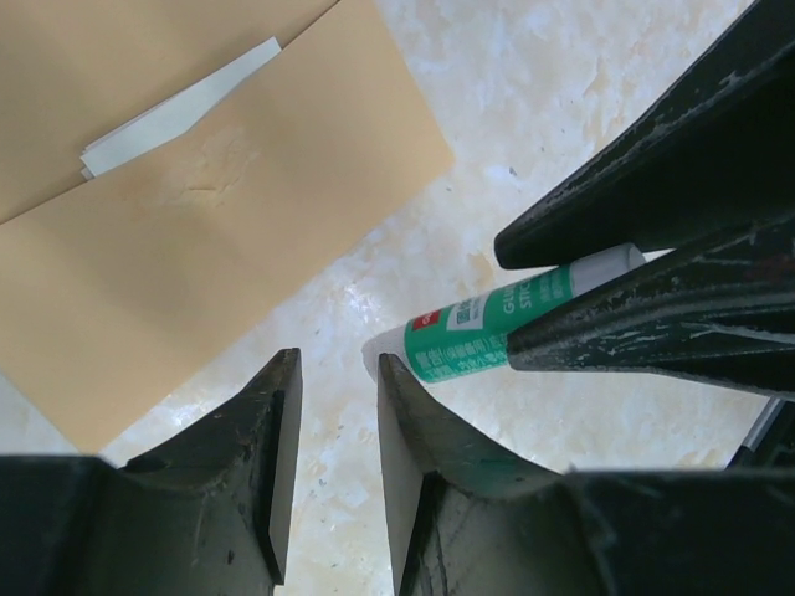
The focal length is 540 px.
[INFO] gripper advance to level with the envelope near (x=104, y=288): 2 in
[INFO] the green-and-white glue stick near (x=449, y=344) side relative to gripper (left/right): right
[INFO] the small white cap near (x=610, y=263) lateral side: right
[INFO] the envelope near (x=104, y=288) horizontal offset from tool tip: left by 4 in
